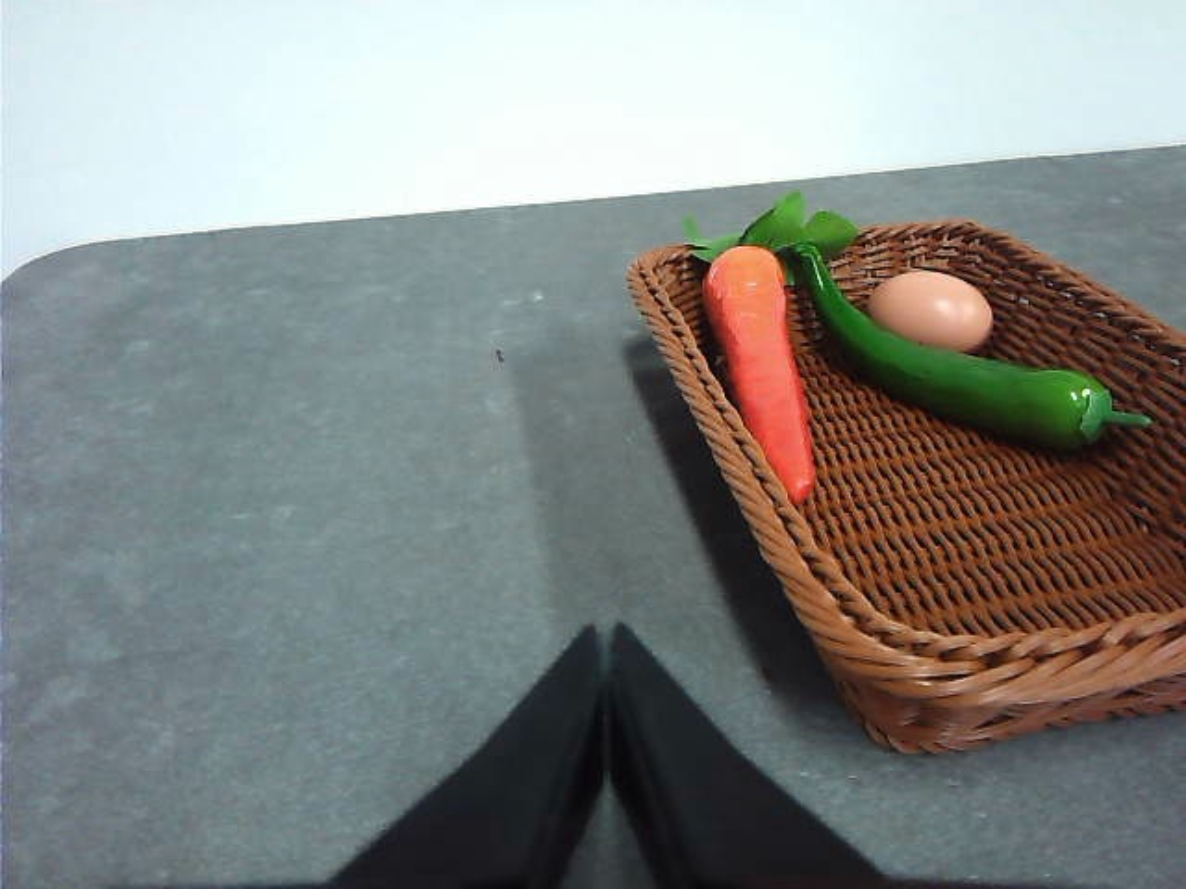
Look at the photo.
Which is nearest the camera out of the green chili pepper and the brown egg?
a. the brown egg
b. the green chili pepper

b.

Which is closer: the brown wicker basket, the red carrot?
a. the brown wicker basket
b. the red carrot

a.

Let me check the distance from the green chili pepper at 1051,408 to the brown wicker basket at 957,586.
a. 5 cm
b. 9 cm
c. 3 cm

b.

